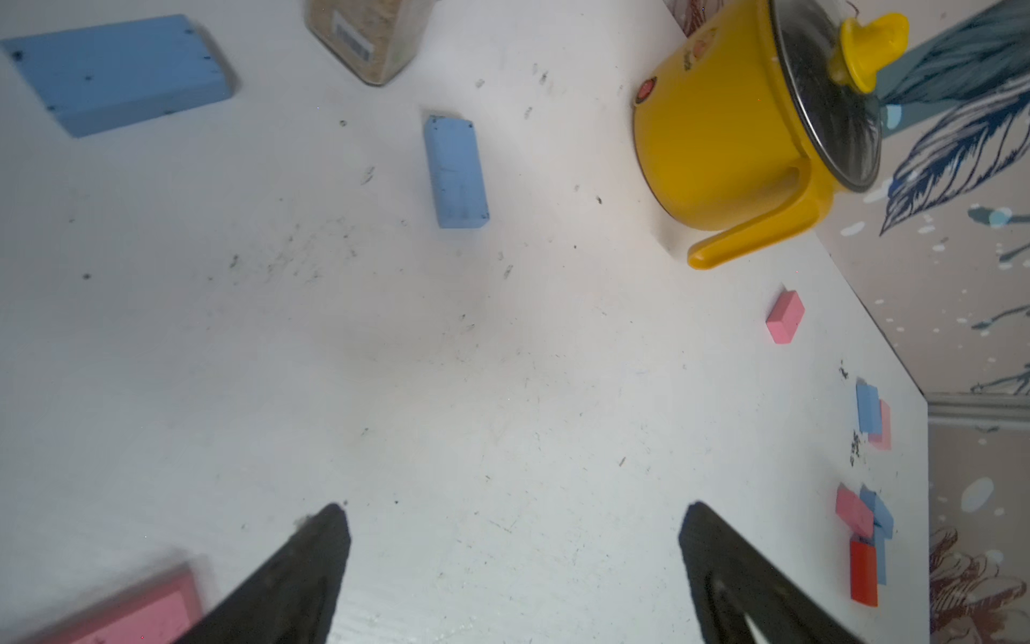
How broad is the blue block at (457, 170)?
[1] 2.4 in
[2] 1.3 in
[3] 0.7 in
Answer:
[2] 1.3 in
Need to know the nearer one: the blue block at (457, 170) or the pink block at (133, 612).
[1] the blue block
[2] the pink block
Answer:
[2] the pink block
How far from the blue block at (457, 170) is the pink block at (133, 612)?
[1] 8.8 in
[2] 15.2 in
Answer:
[1] 8.8 in
